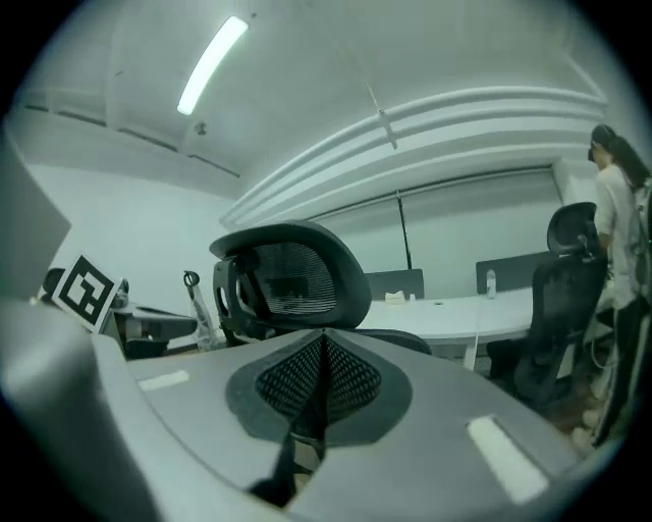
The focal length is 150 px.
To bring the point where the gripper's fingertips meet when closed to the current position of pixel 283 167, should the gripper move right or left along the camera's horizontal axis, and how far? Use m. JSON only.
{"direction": "left", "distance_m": 0.388}

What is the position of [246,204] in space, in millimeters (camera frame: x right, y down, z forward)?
(-1139, -753, 1973)

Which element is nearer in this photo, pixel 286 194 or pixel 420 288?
pixel 420 288

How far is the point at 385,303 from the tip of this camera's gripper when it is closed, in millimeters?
1159

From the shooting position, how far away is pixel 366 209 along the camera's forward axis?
1589 millimetres

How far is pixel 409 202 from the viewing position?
1.345 m

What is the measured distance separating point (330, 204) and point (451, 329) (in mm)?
1559

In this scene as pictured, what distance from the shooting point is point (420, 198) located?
1282mm

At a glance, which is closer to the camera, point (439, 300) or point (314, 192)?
point (439, 300)

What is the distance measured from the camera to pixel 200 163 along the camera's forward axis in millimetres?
1962

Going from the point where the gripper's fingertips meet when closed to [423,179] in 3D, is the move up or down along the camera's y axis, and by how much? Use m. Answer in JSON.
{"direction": "up", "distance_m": 0.751}

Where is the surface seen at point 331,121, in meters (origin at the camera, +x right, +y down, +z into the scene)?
(0.064, -1.735, 1.593)

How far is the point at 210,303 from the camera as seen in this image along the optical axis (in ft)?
6.295

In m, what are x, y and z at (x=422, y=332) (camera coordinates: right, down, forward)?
(0.419, 0.330, 0.573)

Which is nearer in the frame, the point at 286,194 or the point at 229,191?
the point at 286,194

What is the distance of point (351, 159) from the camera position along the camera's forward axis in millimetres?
1353

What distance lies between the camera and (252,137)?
1.951m

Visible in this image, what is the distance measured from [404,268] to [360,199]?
33.27 inches

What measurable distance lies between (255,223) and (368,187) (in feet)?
6.242

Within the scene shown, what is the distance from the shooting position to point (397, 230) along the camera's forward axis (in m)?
1.412

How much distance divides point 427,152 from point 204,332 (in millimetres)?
2529

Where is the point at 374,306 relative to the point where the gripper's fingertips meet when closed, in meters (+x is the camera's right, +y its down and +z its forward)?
(0.363, 0.310, 0.985)

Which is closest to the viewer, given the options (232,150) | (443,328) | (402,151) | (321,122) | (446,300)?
(443,328)

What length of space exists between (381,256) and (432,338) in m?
1.033

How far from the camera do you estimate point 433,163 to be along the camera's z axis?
40.83 inches

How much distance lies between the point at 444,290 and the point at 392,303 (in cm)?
56.8

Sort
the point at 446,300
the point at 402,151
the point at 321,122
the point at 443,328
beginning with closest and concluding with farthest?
the point at 443,328
the point at 446,300
the point at 402,151
the point at 321,122
